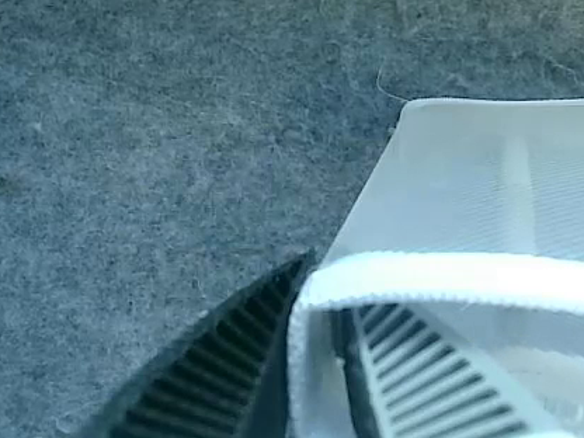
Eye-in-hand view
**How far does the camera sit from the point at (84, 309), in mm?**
approximately 281 mm

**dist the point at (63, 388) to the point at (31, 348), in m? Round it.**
approximately 0.02 m

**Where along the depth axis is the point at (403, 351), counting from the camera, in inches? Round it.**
approximately 4 in

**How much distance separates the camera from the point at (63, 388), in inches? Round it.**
approximately 11 in

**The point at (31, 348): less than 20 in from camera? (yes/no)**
yes

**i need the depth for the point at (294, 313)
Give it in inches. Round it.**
approximately 4 in

